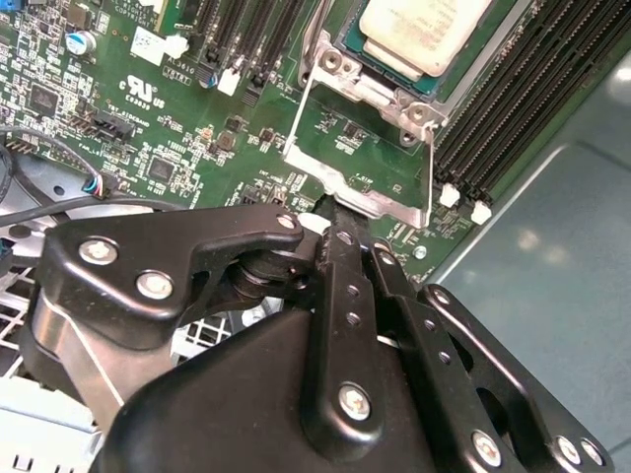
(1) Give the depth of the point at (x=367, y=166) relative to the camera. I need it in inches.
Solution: About 8 in
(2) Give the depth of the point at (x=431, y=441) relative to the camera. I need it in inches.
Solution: About 3 in
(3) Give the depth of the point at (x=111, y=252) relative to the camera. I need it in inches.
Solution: About 3 in
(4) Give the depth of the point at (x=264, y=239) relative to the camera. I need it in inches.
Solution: About 4 in
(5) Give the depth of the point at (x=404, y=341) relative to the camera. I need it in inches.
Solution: About 4 in
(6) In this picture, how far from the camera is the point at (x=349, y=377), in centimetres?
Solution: About 7 cm
